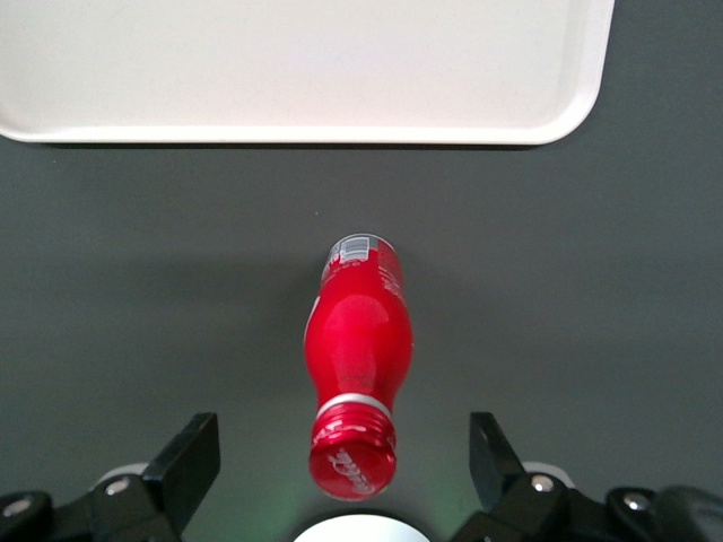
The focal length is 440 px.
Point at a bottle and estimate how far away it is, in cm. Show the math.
Location: (358, 344)
Opposite edges: (306, 366), (409, 366)
Apparent size = 409 - 306 = 103 px
Physical size ≈ 4.5 cm
Depth = focal length · physical size / apparent size = 440 · 4.5 / 103 = 19.2 cm
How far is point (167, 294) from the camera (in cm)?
31.2
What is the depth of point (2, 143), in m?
0.276
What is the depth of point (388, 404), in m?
0.157
